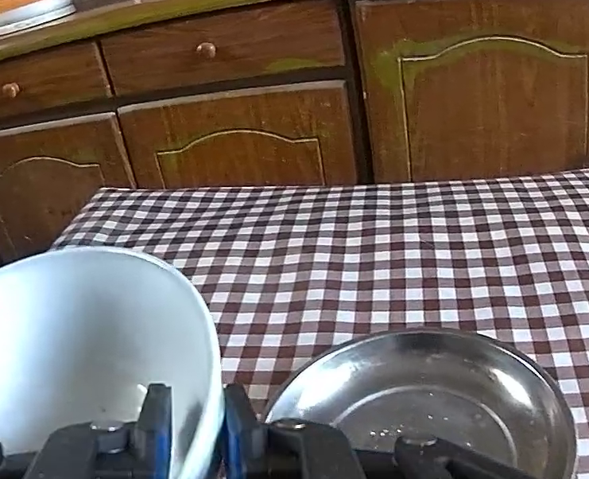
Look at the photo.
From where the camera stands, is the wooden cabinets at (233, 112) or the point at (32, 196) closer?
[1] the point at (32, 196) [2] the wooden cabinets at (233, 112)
2

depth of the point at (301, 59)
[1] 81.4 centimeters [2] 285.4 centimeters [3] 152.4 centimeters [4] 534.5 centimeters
1

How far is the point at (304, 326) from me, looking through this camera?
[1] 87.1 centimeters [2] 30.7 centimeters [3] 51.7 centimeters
3

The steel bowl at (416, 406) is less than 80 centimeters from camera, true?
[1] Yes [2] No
1

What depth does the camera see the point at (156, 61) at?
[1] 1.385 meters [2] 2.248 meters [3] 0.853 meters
3

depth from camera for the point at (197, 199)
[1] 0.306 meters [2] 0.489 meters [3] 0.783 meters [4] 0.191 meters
3

